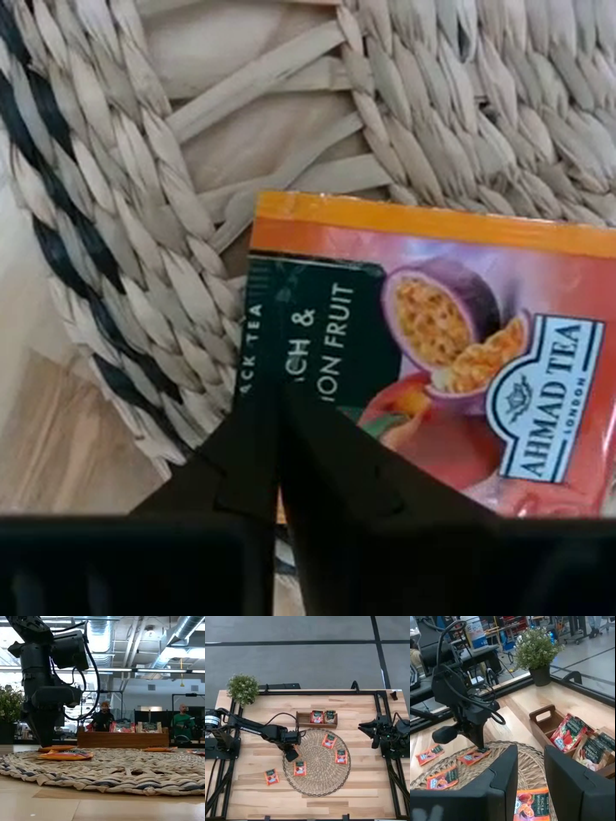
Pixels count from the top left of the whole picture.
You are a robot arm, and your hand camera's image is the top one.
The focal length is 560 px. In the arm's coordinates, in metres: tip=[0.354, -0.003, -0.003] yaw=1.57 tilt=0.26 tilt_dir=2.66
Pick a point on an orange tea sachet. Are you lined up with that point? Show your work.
Orange tea sachet: pixel (457, 360)
Spot straight below the gripper: (276, 406)
Error right in the picture: about 0.031 m
Error up in the picture: about 0.011 m
Picture right, in the arm's axes = (cos(yaw), sin(yaw)) = (cos(1.57), sin(1.57)) = (0.001, 1.000)
Picture up, in the arm's axes = (-sin(yaw), cos(yaw)) = (-1.000, 0.001)
Move = error right * picture right + error up * picture up = 0.031 * (0.001, 1.000) + 0.011 * (-1.000, 0.001) = (-0.011, 0.031) m
New position = tip + move = (0.354, -0.003) + (-0.011, 0.031) = (0.343, 0.028) m
Distance to move = sqrt((-0.011)^2 + 0.031^2) = 0.033 m
Lined up (within 0.02 m)? 0.033 >= 0.02, so no
